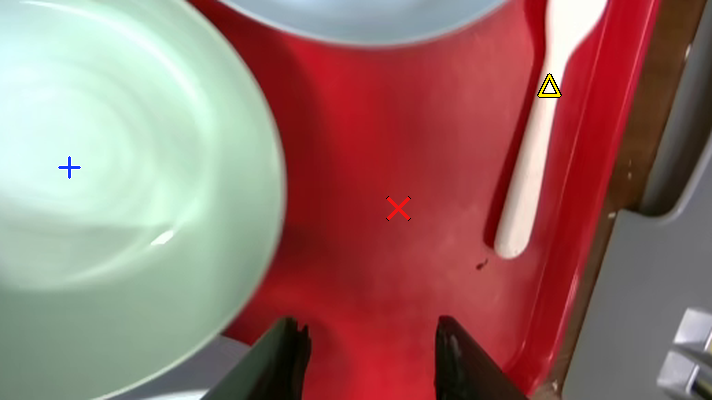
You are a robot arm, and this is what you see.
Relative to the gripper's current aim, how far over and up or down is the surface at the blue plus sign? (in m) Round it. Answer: Depth aside, aligning with the surface at the blue plus sign needs a move of 0.09 meters left and 0.02 meters up.
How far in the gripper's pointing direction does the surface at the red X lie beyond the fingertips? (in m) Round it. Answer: The forward distance from the fingertips along the tool axis to the surface at the red X is 0.10 meters.
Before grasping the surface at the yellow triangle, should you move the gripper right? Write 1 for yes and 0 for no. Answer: 1
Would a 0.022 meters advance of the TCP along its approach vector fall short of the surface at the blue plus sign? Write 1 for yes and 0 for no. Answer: 1
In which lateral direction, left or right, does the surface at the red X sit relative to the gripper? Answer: With respect to the fingers, the surface at the red X is located on the right.
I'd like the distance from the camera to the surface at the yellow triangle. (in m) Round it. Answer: The estimated depth of the surface at the yellow triangle from the camera is 0.20 meters.
